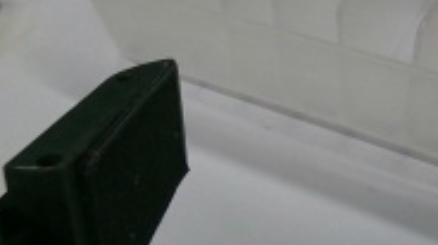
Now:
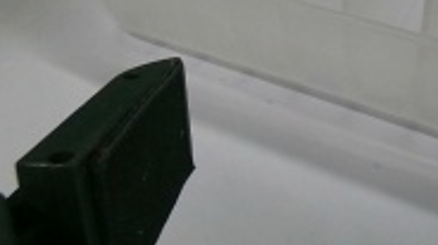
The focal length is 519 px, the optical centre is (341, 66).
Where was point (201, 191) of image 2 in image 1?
[199, 213]
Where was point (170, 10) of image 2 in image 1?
[172, 40]
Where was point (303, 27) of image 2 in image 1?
[300, 57]
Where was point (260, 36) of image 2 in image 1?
[259, 65]
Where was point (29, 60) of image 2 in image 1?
[34, 88]
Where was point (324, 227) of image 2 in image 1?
out of view
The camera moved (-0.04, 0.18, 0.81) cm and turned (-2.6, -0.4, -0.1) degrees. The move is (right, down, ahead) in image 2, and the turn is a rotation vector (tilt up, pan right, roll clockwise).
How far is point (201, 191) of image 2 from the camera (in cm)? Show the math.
Same point in image 1: (199, 213)
Lens distortion: small
Corrected for the turn = (199, 213) rotated by (2.6, 0.4, 0.1) degrees = (204, 187)
Parallax in y = 187 - 191 = -4 px, too small to triangulate
Estimated depth: about 18.7 cm
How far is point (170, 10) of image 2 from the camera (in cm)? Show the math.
Same point in image 1: (172, 40)
Lens distortion: small
Corrected for the turn = (172, 40) rotated by (2.6, 0.4, 0.1) degrees = (176, 16)
Parallax in x = 176 - 170 = 6 px, too small to triangulate
Estimated depth: about 21.5 cm
